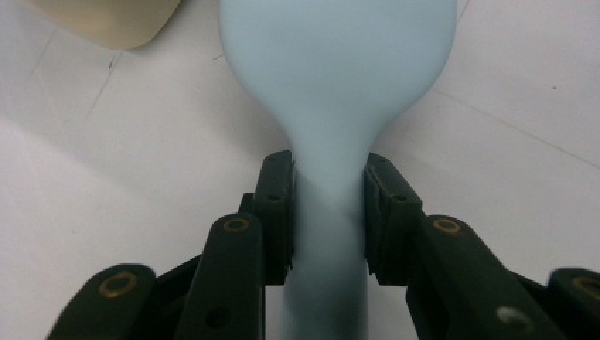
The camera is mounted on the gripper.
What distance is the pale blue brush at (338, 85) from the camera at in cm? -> 8.4 cm
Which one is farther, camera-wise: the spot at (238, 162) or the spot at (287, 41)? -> the spot at (238, 162)
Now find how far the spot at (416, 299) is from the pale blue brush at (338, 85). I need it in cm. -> 5.7 cm
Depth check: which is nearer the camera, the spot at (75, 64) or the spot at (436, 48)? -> the spot at (436, 48)
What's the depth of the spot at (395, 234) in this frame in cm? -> 7.5 cm
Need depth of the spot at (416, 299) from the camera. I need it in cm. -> 7.2 cm
